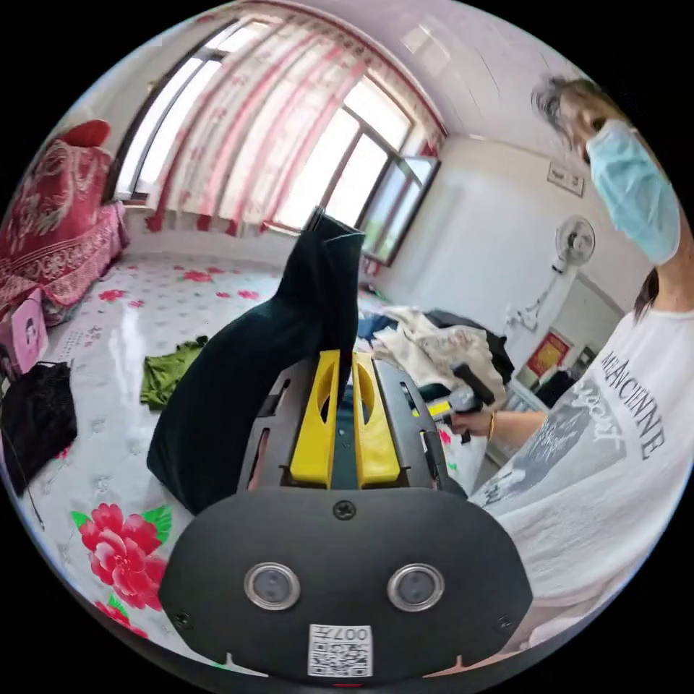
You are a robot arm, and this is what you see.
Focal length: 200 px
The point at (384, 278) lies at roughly 2.46 metres from the camera.
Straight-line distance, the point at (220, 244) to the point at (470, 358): 1.80 metres.
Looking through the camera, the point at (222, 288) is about 0.96 metres away.
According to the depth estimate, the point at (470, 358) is 0.82 metres from the camera.
